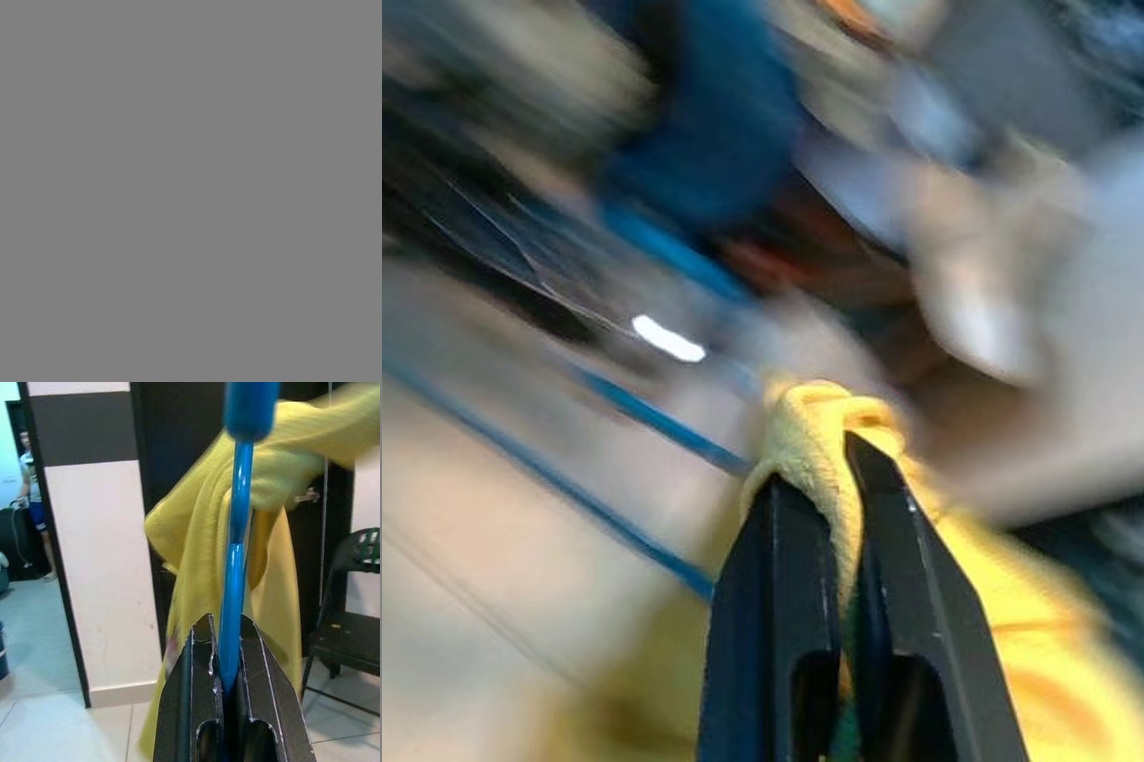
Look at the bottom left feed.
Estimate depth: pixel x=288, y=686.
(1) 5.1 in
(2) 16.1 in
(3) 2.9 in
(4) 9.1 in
(3) 2.9 in
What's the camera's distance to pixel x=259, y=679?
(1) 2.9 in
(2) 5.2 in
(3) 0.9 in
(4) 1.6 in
(1) 2.9 in
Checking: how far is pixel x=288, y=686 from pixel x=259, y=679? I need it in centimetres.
0.7 cm.
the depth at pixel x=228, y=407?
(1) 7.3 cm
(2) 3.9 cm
(1) 7.3 cm
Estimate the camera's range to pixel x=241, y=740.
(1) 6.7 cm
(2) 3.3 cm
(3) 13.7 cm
(1) 6.7 cm
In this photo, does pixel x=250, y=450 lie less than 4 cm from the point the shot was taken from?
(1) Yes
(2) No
(2) No
